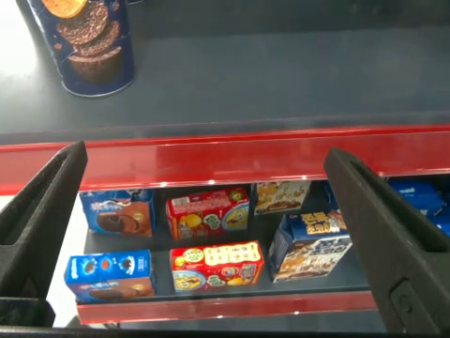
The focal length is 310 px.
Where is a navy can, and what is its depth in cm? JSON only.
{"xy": [83, 24], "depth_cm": 21.1}
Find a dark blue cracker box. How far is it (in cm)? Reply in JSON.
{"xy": [107, 277], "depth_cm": 47.0}
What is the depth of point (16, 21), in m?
0.35
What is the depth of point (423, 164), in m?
0.24
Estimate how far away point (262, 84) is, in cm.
26.0
